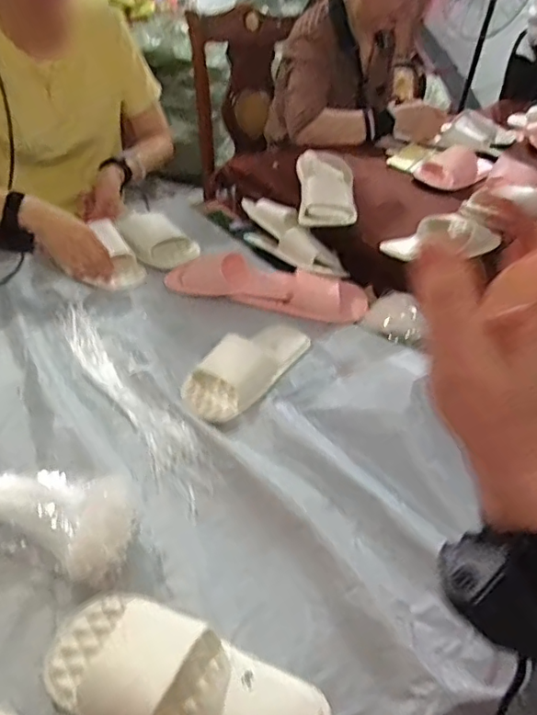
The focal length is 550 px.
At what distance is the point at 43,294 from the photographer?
856 mm

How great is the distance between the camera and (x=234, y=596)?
538 mm

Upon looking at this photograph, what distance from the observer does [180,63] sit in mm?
2372

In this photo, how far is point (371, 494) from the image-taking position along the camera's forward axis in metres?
0.611

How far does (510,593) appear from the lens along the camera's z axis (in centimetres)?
26.0

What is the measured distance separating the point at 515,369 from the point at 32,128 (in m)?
1.030

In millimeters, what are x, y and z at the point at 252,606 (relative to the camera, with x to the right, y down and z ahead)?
(-16, 242, 532)

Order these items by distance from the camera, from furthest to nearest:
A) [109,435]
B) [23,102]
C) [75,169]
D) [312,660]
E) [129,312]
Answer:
[75,169], [23,102], [129,312], [109,435], [312,660]

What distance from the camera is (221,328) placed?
0.848 meters

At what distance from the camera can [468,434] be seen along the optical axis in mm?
238

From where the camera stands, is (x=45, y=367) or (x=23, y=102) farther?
(x=23, y=102)

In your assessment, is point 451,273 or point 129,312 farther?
point 129,312

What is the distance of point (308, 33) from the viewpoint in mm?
1315

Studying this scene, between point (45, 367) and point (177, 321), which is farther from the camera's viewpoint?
point (177, 321)

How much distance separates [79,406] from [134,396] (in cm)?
6.8

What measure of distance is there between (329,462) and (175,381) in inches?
9.23

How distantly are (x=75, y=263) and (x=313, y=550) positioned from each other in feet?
1.886

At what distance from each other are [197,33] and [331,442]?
136.9 cm

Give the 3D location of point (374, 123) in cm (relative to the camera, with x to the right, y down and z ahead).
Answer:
(24.7, -54.4, 127.5)

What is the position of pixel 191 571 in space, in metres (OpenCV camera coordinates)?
(-0.078, 0.217, 0.555)

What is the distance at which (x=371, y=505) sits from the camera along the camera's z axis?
23.77 inches

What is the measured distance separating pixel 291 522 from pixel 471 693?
0.216m

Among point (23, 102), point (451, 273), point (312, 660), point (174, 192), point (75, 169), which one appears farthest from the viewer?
point (174, 192)
